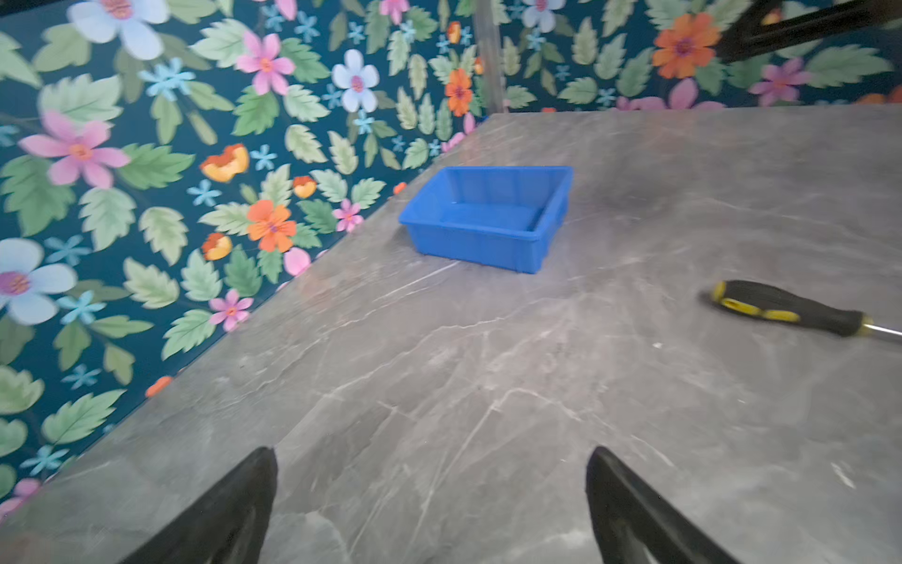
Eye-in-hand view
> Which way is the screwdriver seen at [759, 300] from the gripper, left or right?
The answer is right.
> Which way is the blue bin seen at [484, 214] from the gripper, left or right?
The answer is right.
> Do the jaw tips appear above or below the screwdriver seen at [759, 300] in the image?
The jaw tips appear below the screwdriver seen at [759, 300] in the image.
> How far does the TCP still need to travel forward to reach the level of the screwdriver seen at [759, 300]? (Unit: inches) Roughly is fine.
The screwdriver seen at [759, 300] is 6 in ahead.
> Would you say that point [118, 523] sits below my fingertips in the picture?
Yes.
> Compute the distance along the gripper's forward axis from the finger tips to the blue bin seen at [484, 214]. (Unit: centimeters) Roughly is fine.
41 cm in the pointing direction.
